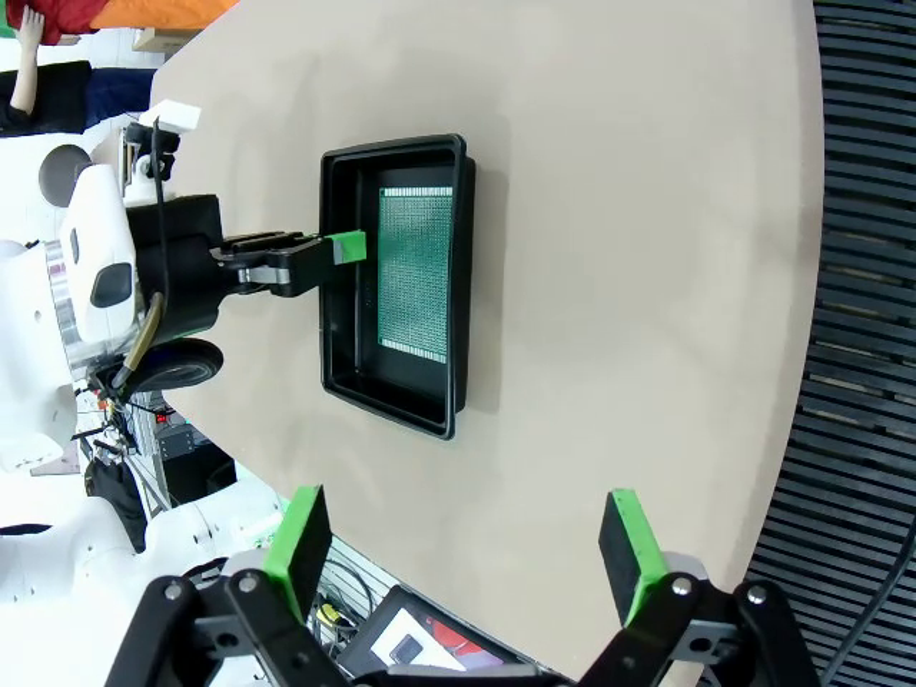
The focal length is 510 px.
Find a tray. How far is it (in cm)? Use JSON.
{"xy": [394, 395], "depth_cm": 37.8}
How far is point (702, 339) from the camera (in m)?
0.237
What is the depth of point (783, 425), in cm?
21.4
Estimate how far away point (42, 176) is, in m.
1.381
